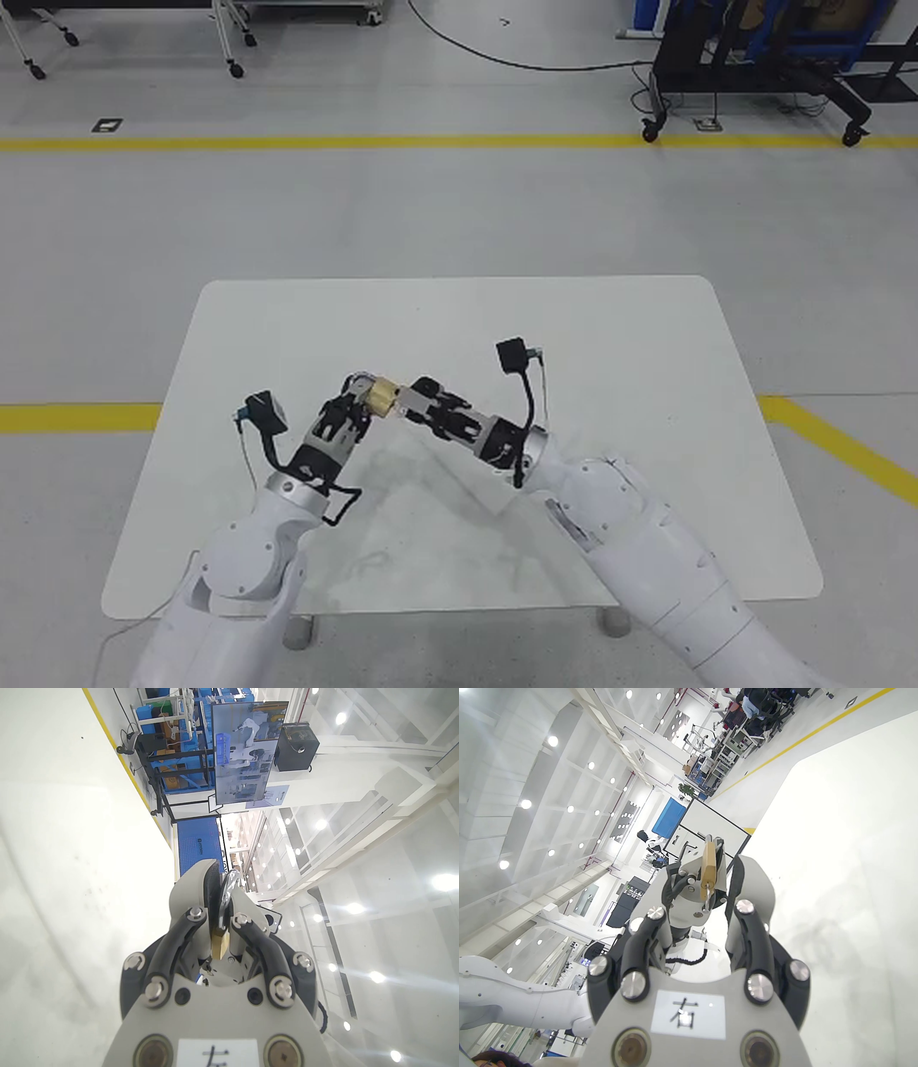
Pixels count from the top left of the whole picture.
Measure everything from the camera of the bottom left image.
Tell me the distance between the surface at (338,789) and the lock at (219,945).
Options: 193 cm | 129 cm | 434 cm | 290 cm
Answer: 434 cm
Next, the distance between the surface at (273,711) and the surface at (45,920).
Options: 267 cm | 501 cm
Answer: 267 cm
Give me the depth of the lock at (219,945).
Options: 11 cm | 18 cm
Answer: 11 cm
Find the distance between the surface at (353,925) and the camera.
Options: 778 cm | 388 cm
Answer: 388 cm
